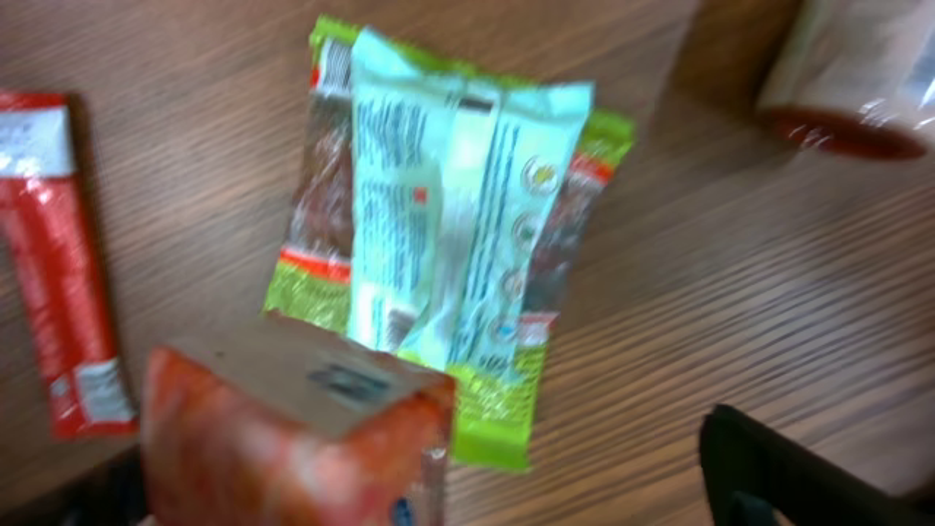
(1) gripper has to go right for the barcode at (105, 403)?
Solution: nope
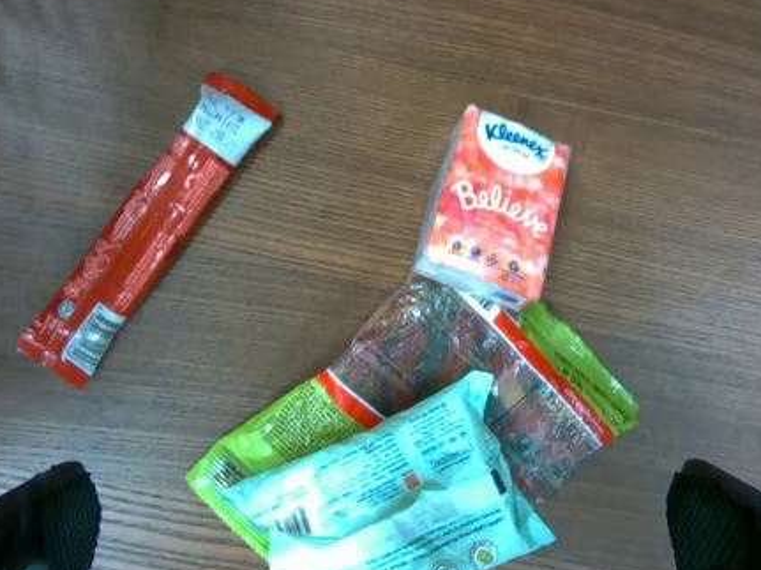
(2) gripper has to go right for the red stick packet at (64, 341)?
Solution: nope
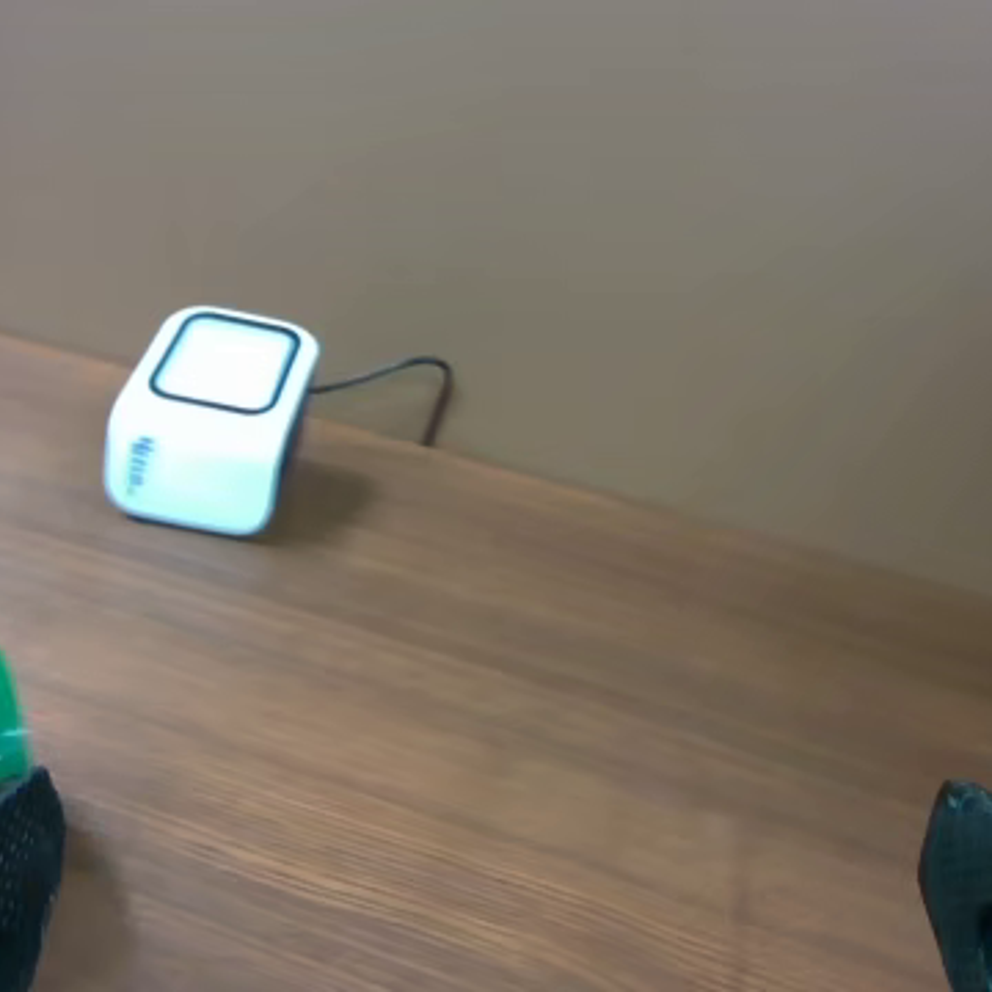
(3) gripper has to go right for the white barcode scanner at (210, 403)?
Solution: nope
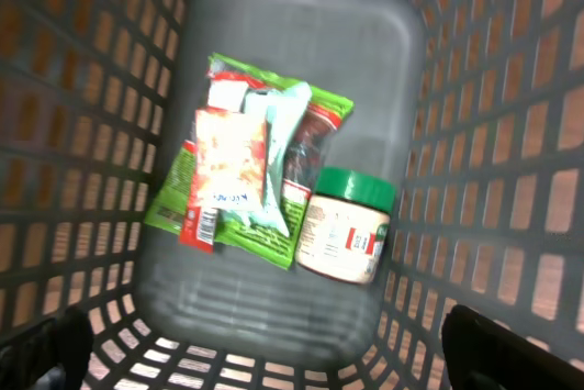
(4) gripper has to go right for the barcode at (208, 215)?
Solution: nope
